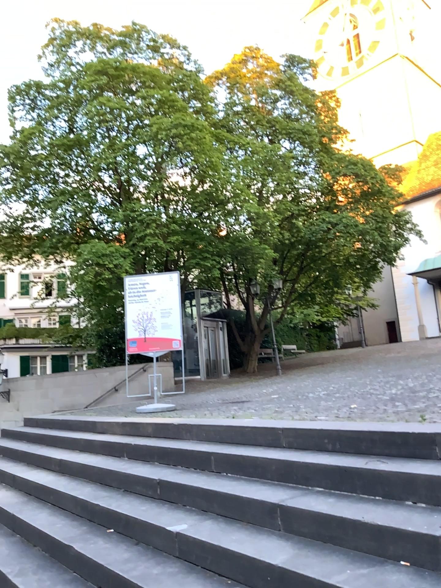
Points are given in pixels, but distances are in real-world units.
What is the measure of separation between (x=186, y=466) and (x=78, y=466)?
4.43 feet

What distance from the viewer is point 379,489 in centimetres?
253

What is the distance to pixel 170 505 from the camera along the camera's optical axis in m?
3.32

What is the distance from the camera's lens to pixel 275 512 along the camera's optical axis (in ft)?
8.59

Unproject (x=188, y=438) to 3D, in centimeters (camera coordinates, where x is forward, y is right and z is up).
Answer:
(429, -27, -133)

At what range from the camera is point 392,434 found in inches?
110

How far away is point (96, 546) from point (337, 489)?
1.57 m

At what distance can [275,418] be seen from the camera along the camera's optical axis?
396 centimetres

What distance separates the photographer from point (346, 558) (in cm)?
214

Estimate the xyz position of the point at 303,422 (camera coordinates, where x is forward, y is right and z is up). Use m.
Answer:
(3.47, 0.60, -0.96)

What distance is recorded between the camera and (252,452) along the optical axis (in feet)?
11.0

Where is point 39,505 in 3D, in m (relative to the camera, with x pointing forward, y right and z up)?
(4.27, -1.58, -1.91)

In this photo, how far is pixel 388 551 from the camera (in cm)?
211

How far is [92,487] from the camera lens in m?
4.16
